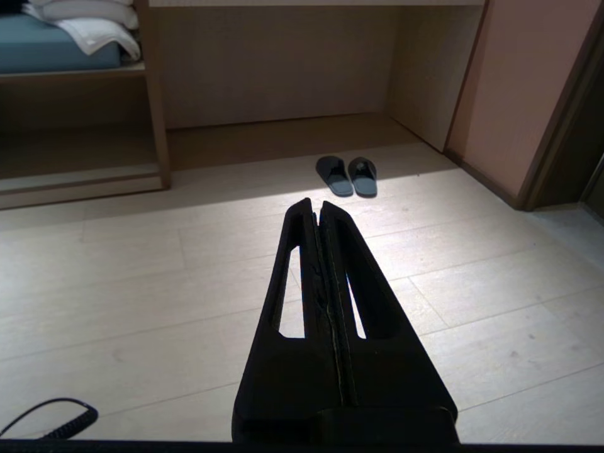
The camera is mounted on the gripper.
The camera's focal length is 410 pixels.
Find the depth of the surface at 202,219. roughly 131.7 cm
Find the depth of the surface at 377,184. roughly 157.4 cm
Find the depth of the surface at 3,246. roughly 114.1 cm
Find the depth of the surface at 412,280. roughly 114.4 cm
Find the depth of the surface at 5,318. roughly 93.9 cm
Find the depth of the surface at 132,80. roughly 163.1 cm
